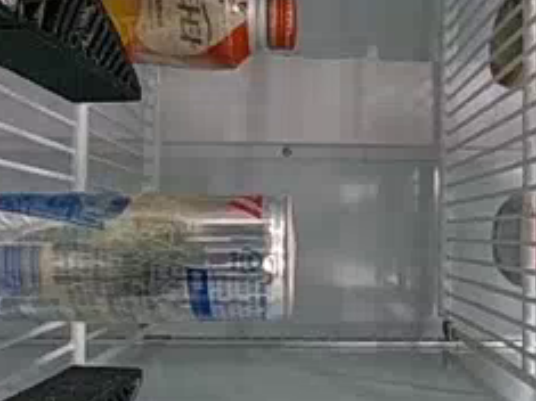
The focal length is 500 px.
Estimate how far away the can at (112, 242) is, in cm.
19.9
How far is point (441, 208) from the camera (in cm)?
47.1
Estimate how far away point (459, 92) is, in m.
0.464
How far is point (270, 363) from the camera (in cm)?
39.1
